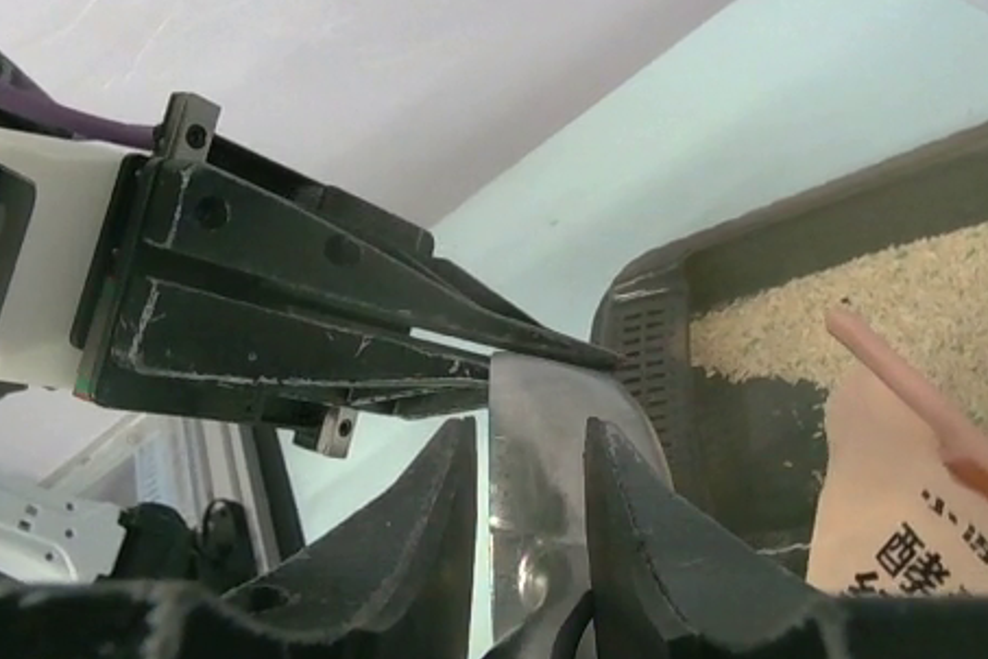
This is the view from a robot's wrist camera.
In the left-right direction, the litter box near (744, 444) is displaced from the claw by 0.139 meters to the right.
The approach-axis offset between the TCP and the litter box near (744, 444) is 0.227 meters.
